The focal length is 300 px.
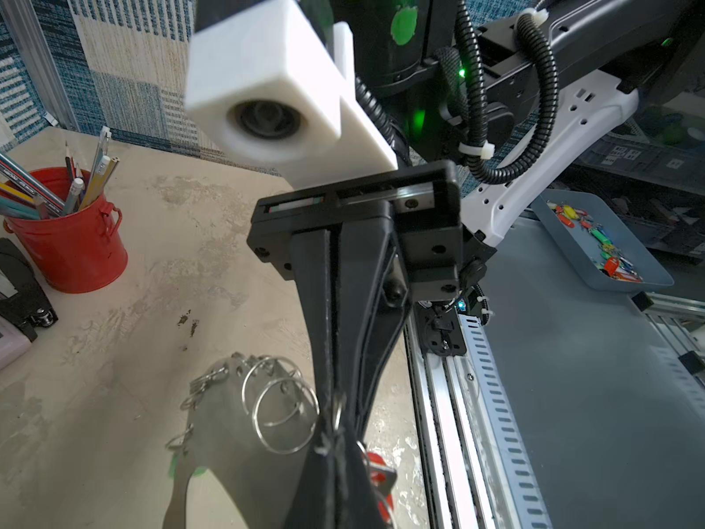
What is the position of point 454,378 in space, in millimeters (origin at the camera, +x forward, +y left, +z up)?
(431, -140, -149)

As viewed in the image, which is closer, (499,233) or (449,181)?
(449,181)

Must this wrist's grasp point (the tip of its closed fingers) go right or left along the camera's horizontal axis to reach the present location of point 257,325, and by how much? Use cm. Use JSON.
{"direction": "left", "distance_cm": 12.5}

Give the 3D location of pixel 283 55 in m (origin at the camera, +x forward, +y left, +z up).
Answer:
(0.063, 0.015, 0.043)

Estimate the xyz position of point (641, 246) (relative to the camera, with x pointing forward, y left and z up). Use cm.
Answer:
(73.5, -66.4, 4.0)

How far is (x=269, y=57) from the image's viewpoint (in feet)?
0.210

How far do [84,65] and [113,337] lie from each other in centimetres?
54.0

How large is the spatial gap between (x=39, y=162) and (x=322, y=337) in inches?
26.77

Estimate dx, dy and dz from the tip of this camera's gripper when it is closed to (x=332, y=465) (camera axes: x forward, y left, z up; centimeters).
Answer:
(-2.3, -0.3, 0.3)

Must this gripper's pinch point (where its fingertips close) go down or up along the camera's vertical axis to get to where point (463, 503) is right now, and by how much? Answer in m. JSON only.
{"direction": "down", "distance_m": 0.193}

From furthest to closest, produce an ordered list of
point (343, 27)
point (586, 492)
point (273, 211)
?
1. point (586, 492)
2. point (273, 211)
3. point (343, 27)

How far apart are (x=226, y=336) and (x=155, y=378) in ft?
0.283

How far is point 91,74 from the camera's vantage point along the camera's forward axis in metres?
0.540

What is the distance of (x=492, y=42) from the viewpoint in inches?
8.59

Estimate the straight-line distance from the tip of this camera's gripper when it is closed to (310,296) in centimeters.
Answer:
4.5

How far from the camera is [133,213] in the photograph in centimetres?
46.2

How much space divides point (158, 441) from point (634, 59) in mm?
573

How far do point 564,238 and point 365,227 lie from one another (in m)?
0.747

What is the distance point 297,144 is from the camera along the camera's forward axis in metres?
0.093

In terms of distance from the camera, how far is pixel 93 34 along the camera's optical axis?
495 millimetres

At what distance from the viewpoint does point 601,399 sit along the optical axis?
1.567 feet

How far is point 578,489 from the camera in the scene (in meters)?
0.383

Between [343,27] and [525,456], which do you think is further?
[525,456]

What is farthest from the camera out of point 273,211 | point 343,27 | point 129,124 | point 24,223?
point 129,124

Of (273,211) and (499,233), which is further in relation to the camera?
(499,233)

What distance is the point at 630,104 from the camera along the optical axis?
31.2 cm

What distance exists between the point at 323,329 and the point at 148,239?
450mm
